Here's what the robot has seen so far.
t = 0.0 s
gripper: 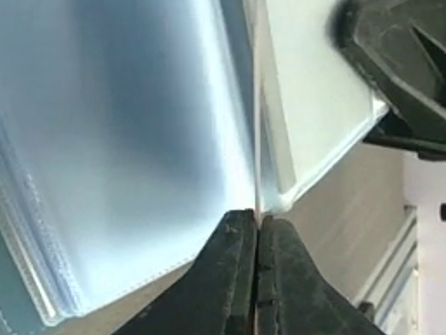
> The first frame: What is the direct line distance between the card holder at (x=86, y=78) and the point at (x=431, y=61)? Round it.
14 cm
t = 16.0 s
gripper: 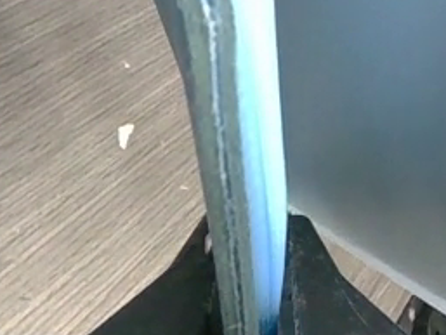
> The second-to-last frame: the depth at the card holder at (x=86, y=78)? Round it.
17 cm
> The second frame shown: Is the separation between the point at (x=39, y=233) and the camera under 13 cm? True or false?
false
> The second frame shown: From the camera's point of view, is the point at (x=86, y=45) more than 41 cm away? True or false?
false
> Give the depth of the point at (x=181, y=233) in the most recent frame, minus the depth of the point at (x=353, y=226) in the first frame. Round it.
-33 cm
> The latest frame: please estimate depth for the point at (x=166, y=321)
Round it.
9 cm
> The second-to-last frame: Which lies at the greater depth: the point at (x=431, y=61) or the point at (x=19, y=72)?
the point at (x=431, y=61)
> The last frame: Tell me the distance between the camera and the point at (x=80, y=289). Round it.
27 cm
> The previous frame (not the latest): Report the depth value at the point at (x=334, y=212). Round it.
59 cm
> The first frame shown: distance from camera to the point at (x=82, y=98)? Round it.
17 cm
